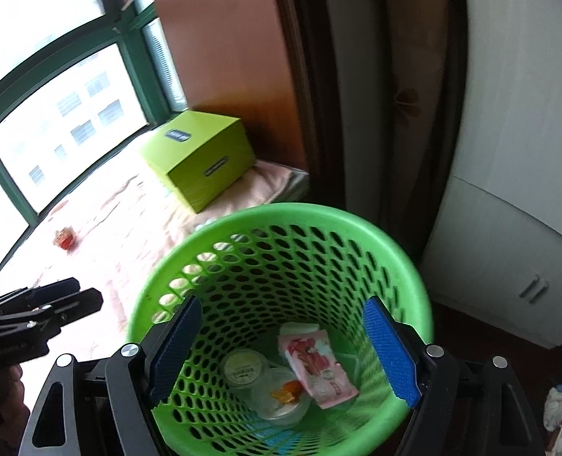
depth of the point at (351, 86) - 374 millimeters
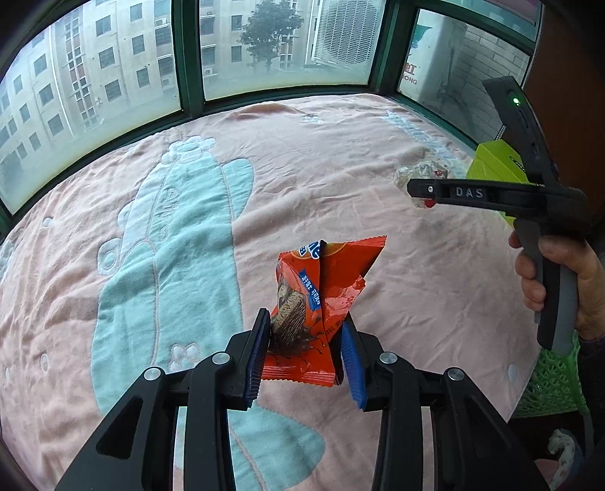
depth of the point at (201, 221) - 251 millimeters
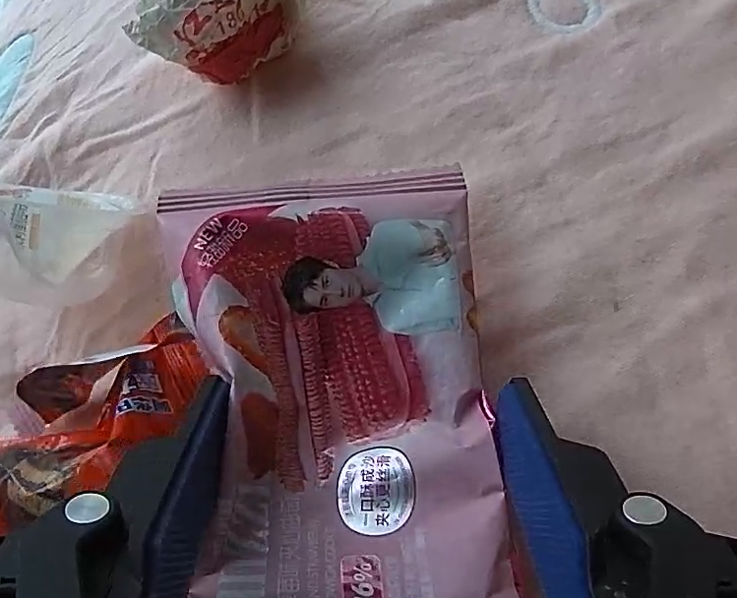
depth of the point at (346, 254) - 134 millimeters
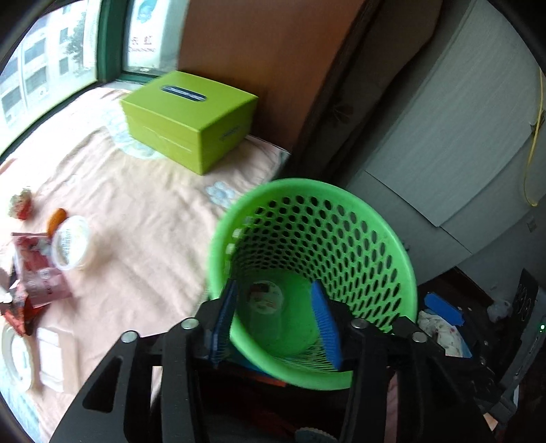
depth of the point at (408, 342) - 65 millimeters
